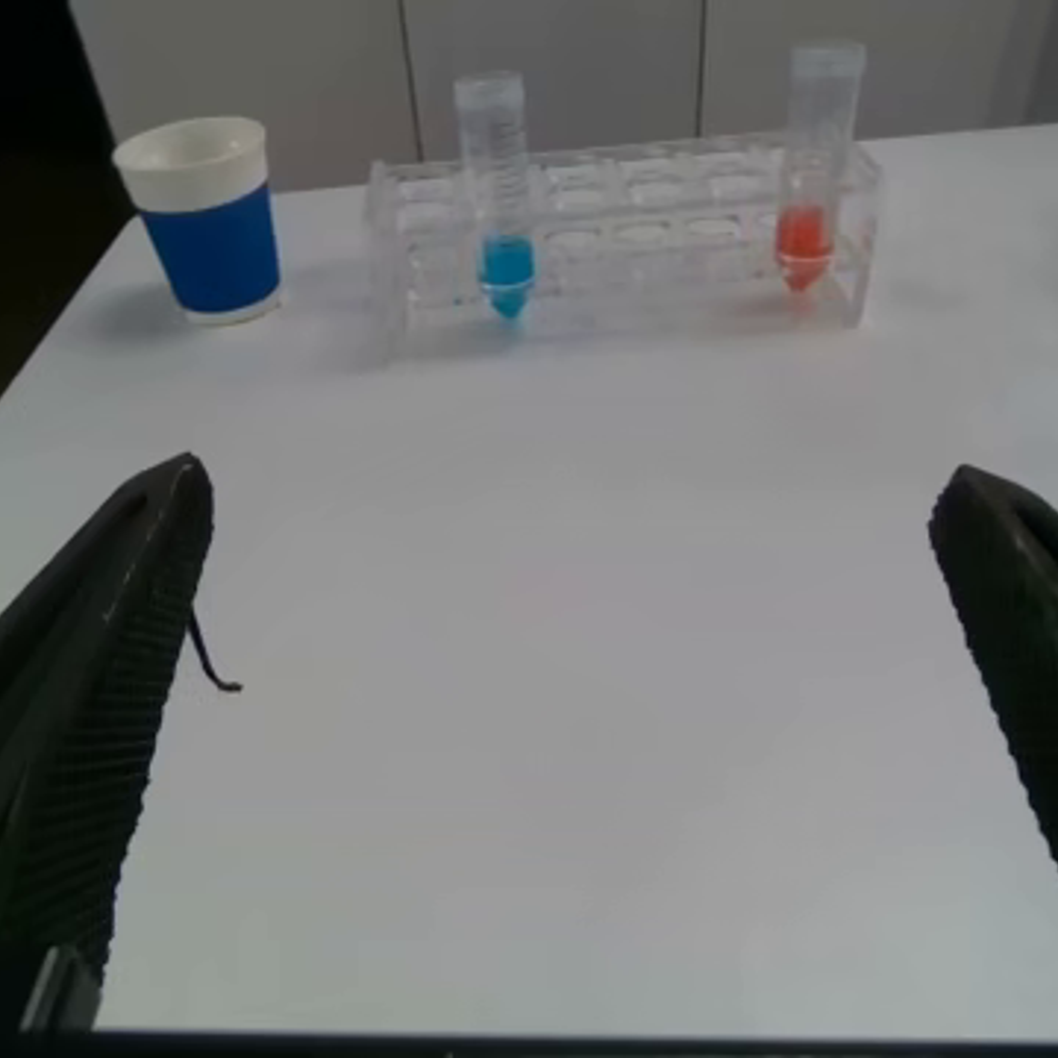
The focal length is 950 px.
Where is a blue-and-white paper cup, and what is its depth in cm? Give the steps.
Pixel: (195, 177)
Opposite edges: (186, 122), (208, 321)
Span in pixels = √((208 - 186)² + (321 - 122)²) = 200 px
Actual span ≈ 10.5 cm
Depth = focal length · actual span / span in pixels = 950 · 10.5 / 200 = 49.9 cm
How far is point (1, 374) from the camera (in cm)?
205.0
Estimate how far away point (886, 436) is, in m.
0.396
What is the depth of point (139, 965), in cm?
25.4
